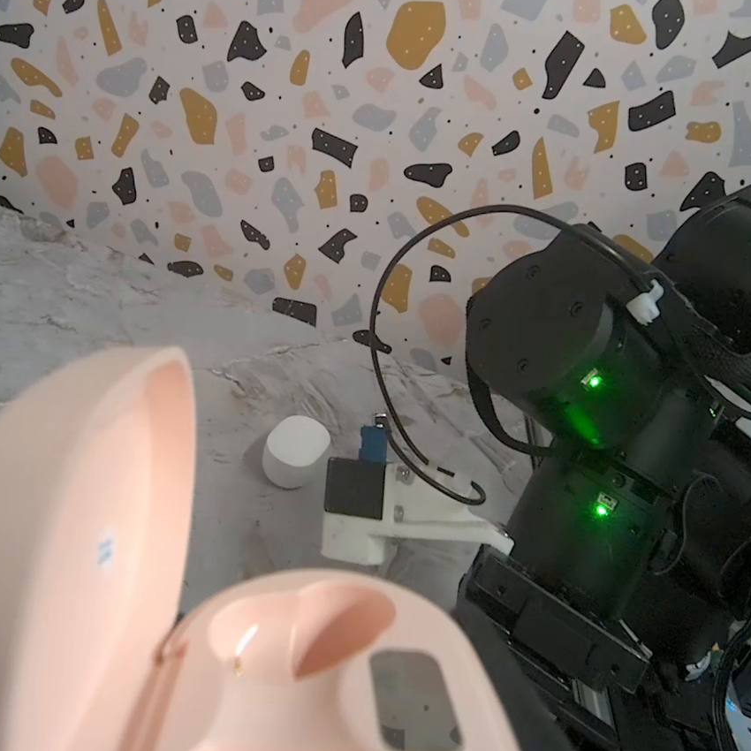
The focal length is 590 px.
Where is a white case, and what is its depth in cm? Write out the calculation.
Location: (294, 450)
Edge pixels: (272, 484), (314, 419)
Size in pixels = √((314 − 272)² + (484 − 419)²) = 77 px
Actual size ≈ 5.6 cm
Depth = focal length × actual size ÷ size in pixels = 590 × 5.6 ÷ 77 = 42.9 cm
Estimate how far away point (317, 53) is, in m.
0.630
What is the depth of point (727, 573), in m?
0.332
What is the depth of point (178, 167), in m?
0.706
